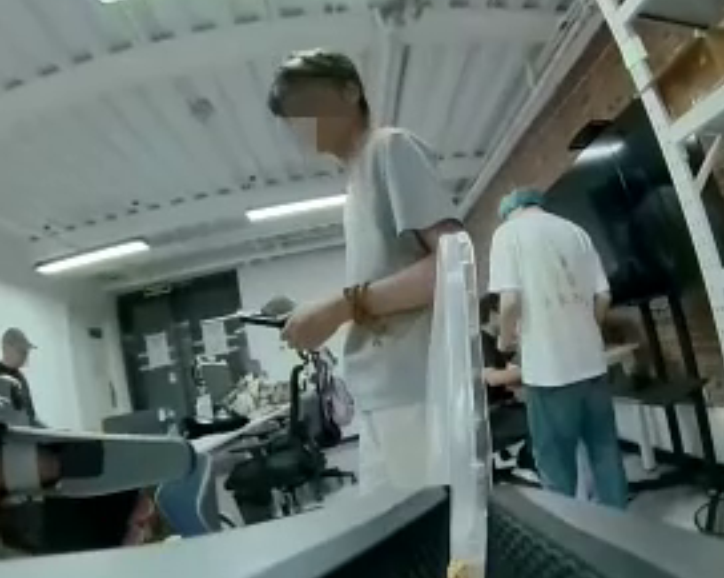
viewer distance to the point at [456, 3]:
199 cm
closest between the point at [395, 419] and the point at [118, 227]:
the point at [395, 419]
more distant of the point at [405, 67] / the point at [240, 142]:
the point at [240, 142]
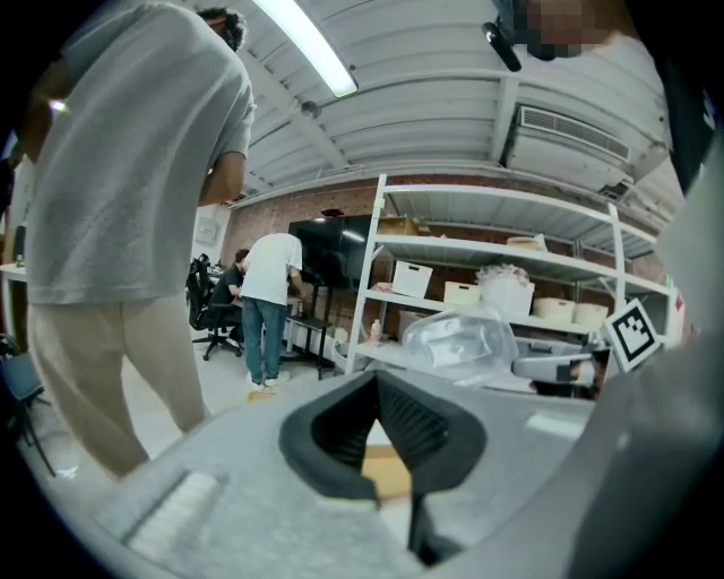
viewer distance to the point at [289, 353]:
197 cm
closest between the point at [274, 295] and the point at [369, 148]:
the point at [274, 295]
more distant of the point at [500, 223] / the point at [420, 281]:
the point at [500, 223]
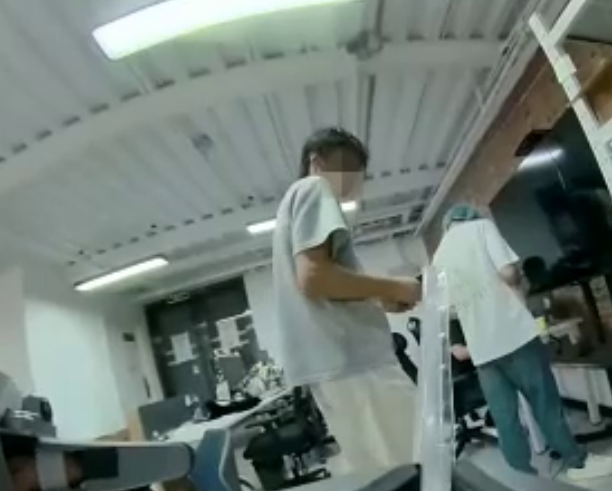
viewer distance to the point at [144, 333]:
543 cm
closest between the point at [572, 295] and the point at [575, 132]:
the point at [575, 132]
more distant of the point at [470, 260] / the point at [383, 248]:
the point at [383, 248]
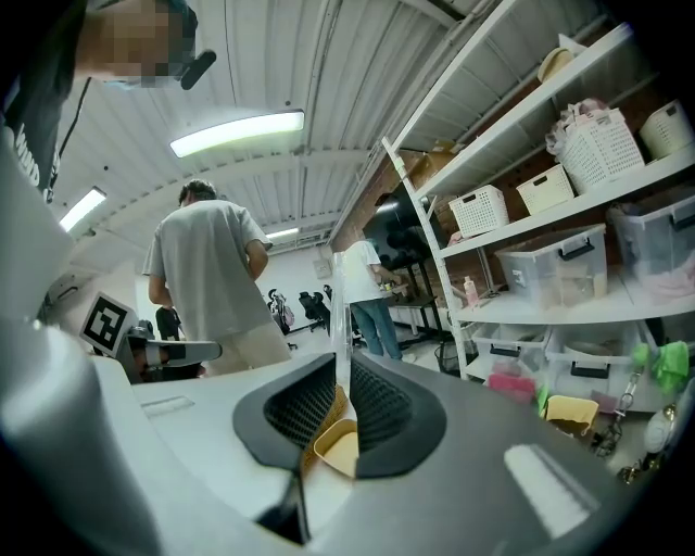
viewer distance to the point at [286, 166]:
181 cm
closest between the point at [421, 235] and the point at [307, 131]:
the point at [421, 235]
more distant of the point at [228, 168] / the point at [402, 336]:
the point at [402, 336]
